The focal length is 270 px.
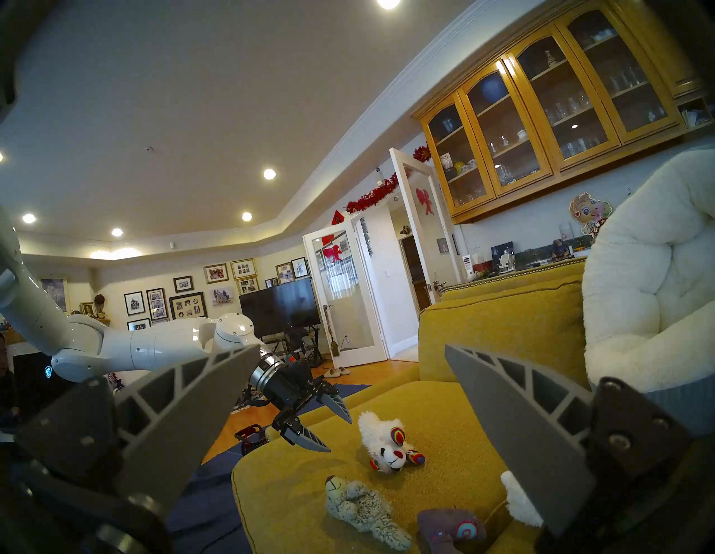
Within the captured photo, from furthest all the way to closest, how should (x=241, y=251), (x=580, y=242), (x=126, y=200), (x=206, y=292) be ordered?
(x=241, y=251) → (x=206, y=292) → (x=126, y=200) → (x=580, y=242)

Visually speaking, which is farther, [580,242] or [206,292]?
[206,292]

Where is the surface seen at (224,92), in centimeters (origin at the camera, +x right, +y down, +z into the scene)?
(-103.0, -147.0, 198.4)

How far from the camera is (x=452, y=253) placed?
2420 mm

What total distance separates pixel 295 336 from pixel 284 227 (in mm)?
1892

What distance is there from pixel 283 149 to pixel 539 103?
8.250 feet

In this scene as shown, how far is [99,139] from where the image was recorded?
191.8 cm

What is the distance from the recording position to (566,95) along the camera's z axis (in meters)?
1.380

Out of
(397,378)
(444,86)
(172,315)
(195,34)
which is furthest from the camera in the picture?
(172,315)

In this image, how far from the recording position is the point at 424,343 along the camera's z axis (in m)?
1.052

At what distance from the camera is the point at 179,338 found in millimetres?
504

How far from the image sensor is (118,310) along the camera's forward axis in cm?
404.9

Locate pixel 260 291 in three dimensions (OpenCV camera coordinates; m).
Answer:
(-1.691, 0.315, 4.932)

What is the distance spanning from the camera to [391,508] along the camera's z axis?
32.1cm

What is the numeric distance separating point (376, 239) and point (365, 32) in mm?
2593

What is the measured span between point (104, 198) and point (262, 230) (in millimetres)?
2610

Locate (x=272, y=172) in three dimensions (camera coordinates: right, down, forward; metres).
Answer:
(-1.044, -1.323, 3.458)

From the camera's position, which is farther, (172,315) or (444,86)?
(172,315)

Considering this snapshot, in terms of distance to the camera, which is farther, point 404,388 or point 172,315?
point 172,315

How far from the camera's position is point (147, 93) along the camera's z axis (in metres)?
1.710

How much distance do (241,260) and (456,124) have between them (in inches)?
181.97

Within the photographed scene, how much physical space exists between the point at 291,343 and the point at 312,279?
1.155 meters

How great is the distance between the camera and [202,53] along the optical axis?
1.557 m
